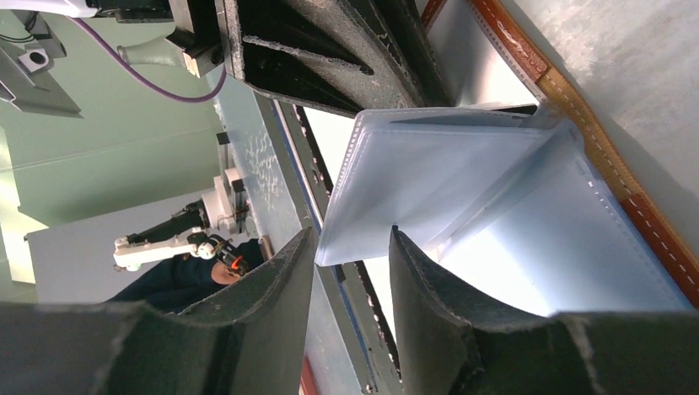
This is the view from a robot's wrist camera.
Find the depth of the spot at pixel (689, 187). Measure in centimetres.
Approximately 8.6 centimetres.
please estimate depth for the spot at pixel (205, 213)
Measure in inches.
Around 42.3 inches.
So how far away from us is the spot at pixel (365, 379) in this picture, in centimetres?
Roughly 36.4 centimetres.
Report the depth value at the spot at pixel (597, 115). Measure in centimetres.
10.1 centimetres or so.
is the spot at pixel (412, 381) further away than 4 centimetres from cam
yes
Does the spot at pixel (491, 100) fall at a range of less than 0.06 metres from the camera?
no
